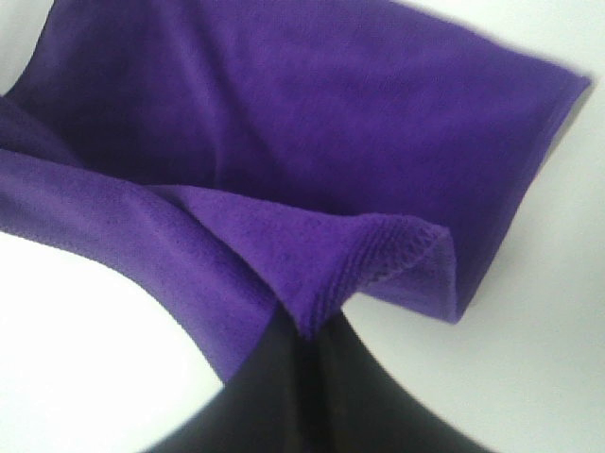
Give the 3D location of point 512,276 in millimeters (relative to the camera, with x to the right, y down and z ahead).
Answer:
(93, 29, 212)

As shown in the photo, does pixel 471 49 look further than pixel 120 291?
No

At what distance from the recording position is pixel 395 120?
232mm

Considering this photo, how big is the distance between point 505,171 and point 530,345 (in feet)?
0.254

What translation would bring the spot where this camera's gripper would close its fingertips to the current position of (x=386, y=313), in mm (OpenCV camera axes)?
(40, 18, 105)

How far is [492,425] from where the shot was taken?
20.8 centimetres

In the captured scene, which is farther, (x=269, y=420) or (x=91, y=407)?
(x=91, y=407)

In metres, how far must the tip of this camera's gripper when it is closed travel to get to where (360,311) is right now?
0.114

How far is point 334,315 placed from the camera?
105 mm

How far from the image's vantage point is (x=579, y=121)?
0.690ft

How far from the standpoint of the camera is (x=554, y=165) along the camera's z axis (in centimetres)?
21.2

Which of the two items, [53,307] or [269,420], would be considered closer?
[269,420]

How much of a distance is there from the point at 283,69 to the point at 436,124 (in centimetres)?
8.5

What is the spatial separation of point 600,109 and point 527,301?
0.090 m

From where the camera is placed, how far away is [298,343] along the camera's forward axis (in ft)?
0.308

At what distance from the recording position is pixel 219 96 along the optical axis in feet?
0.837

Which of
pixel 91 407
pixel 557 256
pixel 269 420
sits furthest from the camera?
pixel 91 407

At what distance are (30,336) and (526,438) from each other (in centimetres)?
27.1

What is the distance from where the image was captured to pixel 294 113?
24.7 centimetres

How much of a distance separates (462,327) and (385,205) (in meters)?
0.066

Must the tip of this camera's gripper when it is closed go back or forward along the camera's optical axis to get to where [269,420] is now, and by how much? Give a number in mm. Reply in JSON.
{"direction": "back", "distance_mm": 52}

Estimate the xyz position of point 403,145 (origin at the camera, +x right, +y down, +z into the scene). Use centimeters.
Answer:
(4.9, -3.1, 23.0)

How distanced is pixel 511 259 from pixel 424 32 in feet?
0.378

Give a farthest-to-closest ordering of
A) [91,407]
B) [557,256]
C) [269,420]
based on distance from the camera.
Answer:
[91,407]
[557,256]
[269,420]

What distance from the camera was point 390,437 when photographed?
6.3 centimetres

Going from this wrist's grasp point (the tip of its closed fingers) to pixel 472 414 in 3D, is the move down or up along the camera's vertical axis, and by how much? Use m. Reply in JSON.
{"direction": "down", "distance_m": 0.059}

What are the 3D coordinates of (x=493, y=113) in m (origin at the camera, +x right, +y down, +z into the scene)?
(0.088, -0.045, 0.219)
